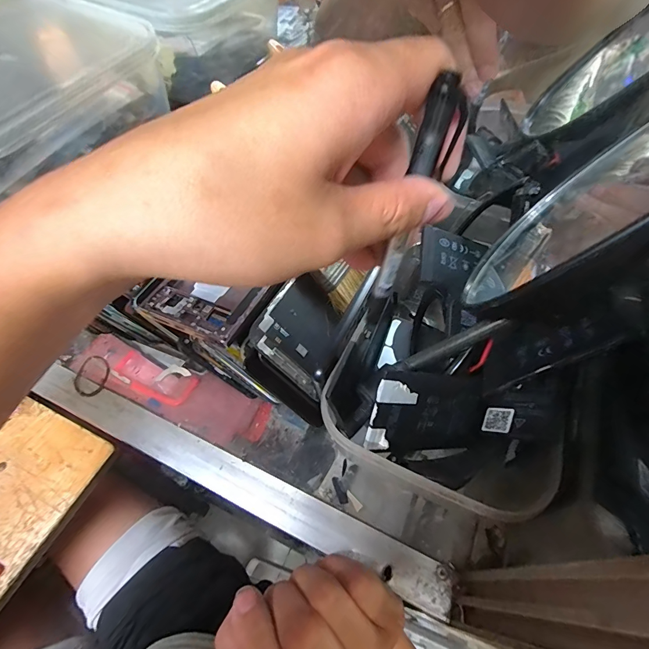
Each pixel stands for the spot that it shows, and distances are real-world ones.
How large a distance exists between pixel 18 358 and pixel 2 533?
441 millimetres

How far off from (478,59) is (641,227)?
233mm

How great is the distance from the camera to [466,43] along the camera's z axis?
28.0 centimetres

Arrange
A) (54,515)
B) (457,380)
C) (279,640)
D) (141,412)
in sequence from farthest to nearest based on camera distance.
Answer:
(54,515), (141,412), (457,380), (279,640)

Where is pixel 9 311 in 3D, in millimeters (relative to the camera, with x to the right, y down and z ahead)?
(-99, -4, 118)

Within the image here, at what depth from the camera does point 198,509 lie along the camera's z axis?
3.328 feet

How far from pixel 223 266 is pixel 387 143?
3.63 inches

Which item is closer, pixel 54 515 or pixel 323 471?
pixel 323 471

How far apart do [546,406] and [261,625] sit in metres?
0.179

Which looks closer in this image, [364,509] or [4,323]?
[4,323]

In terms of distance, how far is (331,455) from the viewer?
25.8 centimetres

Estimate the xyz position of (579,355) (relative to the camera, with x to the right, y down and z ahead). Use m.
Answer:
(0.123, 0.015, 0.181)

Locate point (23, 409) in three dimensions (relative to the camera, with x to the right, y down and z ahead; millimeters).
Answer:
(-411, 116, 511)

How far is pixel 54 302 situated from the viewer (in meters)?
0.120

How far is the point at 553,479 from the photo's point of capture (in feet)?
0.580

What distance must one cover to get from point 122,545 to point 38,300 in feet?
1.709

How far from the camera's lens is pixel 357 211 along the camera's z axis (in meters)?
0.134

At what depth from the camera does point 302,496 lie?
24.5 cm

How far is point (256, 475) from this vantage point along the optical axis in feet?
0.829

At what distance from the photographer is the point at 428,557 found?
0.222m

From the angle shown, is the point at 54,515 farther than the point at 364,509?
Yes

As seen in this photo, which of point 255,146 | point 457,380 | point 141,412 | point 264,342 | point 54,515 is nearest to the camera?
point 255,146

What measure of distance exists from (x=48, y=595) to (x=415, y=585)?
0.953 m
